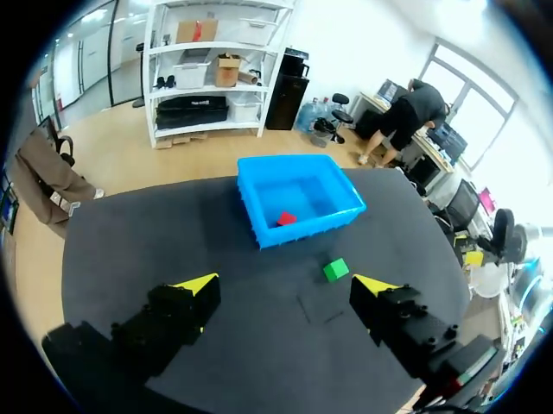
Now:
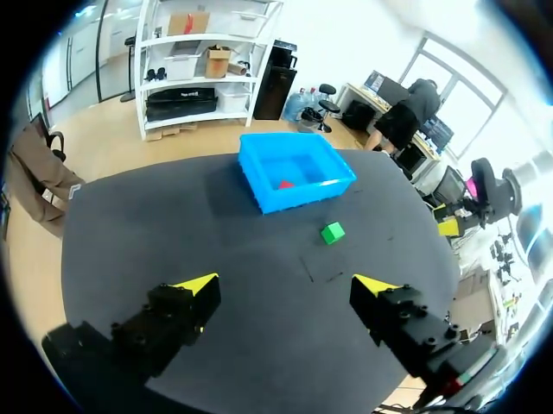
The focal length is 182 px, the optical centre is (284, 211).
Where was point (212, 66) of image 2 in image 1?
[221, 75]
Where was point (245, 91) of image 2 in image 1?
[257, 101]
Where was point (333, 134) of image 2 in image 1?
[346, 144]
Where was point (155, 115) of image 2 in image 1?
[165, 123]
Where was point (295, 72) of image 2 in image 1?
[307, 81]
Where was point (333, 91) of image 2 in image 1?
[347, 101]
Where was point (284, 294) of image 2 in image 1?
[277, 335]
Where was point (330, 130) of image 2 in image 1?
[343, 141]
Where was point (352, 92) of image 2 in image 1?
[366, 102]
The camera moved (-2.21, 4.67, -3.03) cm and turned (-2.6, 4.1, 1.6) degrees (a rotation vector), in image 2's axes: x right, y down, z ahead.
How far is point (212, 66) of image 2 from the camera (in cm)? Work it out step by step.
Same point in image 1: (221, 75)
Lens distortion: too large to triangulate
Depth ≈ 101.2 cm
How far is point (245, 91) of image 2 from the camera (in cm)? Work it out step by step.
Same point in image 1: (257, 101)
Lens distortion: too large to triangulate
Depth ≈ 149.2 cm
